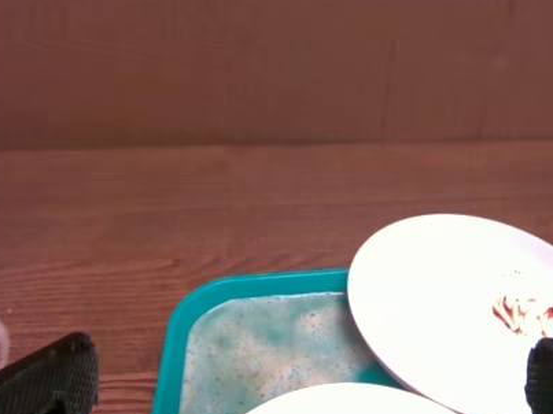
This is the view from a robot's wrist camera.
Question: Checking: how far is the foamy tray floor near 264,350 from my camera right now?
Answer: 30.4 centimetres

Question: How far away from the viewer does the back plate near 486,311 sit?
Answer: 32.2 centimetres

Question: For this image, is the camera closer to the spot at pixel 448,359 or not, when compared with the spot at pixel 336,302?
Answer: Yes

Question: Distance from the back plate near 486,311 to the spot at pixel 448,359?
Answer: 6.0 centimetres

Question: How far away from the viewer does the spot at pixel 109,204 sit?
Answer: 49.4 centimetres

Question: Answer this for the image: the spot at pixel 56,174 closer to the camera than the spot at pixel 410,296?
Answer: No

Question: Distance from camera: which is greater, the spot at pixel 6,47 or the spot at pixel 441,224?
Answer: The spot at pixel 6,47

